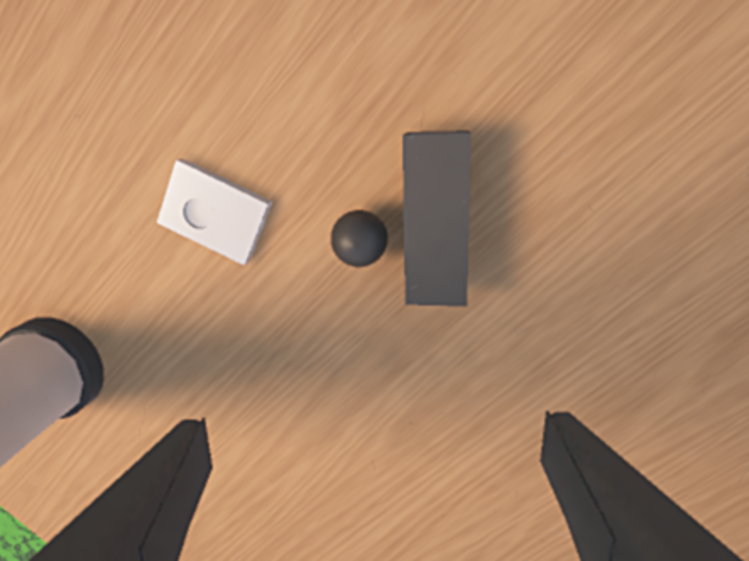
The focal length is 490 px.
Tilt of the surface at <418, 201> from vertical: 90°
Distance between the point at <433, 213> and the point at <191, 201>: 18 cm
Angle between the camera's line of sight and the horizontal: 68°
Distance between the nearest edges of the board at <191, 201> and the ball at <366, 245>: 5 cm
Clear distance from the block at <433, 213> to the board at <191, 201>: 10 cm
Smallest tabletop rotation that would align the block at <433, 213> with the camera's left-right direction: 88°
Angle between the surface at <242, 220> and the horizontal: 0°
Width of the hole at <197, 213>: 2 cm
